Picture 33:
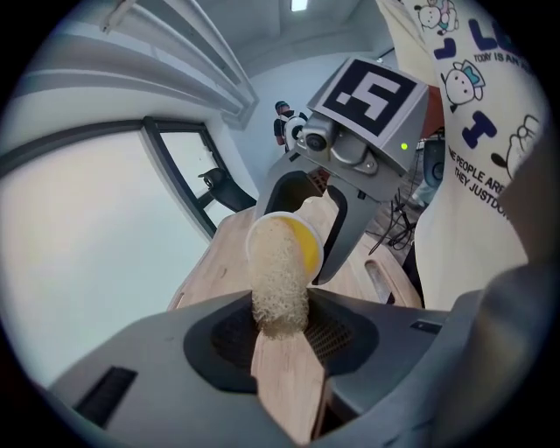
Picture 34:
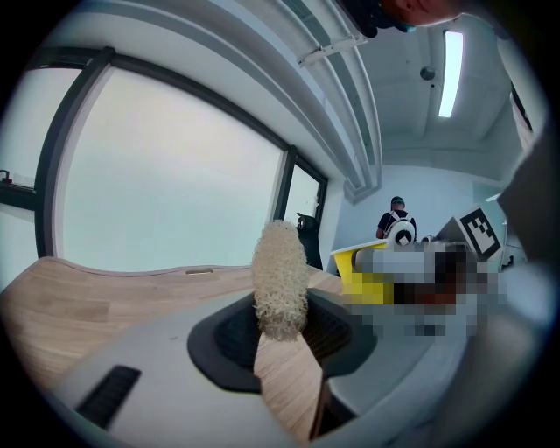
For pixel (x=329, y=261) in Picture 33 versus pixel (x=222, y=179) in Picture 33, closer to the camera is pixel (x=329, y=261) in Picture 33.
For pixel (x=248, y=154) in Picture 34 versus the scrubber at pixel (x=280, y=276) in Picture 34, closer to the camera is the scrubber at pixel (x=280, y=276) in Picture 34.
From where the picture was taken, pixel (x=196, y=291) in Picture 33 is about forty-two centimetres away.
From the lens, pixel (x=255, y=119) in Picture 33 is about two hundred twelve centimetres away.
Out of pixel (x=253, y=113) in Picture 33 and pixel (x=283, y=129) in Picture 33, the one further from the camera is pixel (x=253, y=113) in Picture 33.
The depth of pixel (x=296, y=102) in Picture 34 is eighty centimetres.
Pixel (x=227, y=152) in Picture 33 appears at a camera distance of one hundred fifty-eight centimetres.
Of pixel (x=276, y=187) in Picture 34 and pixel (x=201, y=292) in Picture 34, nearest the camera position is pixel (x=201, y=292) in Picture 34.
